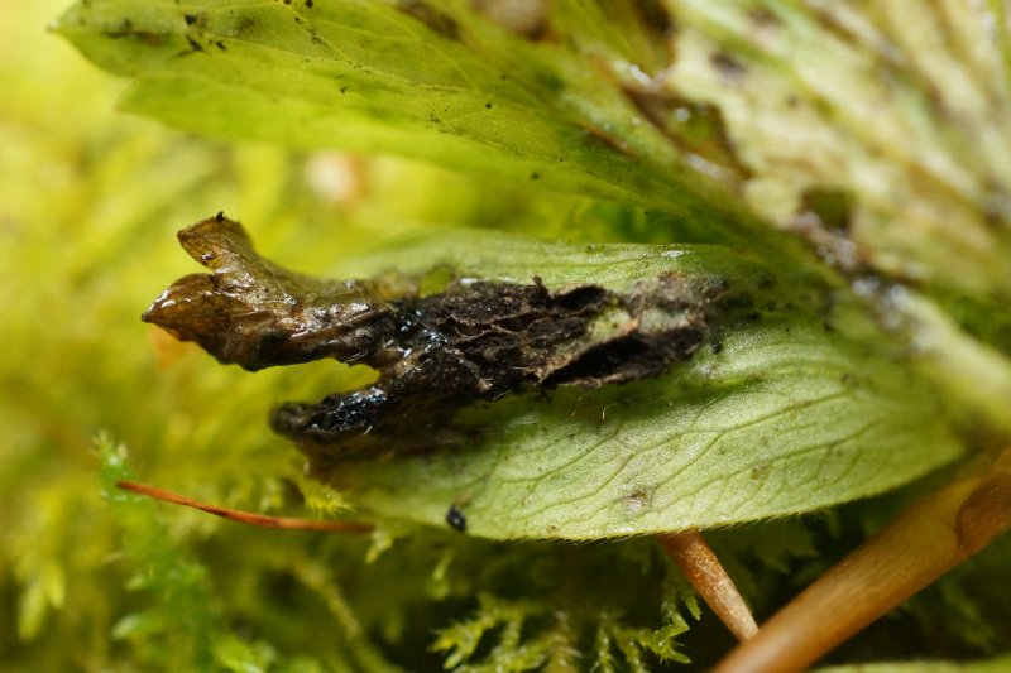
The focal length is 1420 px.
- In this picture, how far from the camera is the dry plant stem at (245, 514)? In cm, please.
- The camera is 5.0 cm from the dry plant stem at (245, 514).
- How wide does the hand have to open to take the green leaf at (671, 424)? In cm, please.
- It measures about 0.9 cm.
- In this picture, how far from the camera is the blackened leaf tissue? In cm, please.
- 4.6 cm from the camera.
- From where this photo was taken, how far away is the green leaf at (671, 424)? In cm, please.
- Close to 4.5 cm.
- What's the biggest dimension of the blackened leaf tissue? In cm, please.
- That's around 1.8 cm.
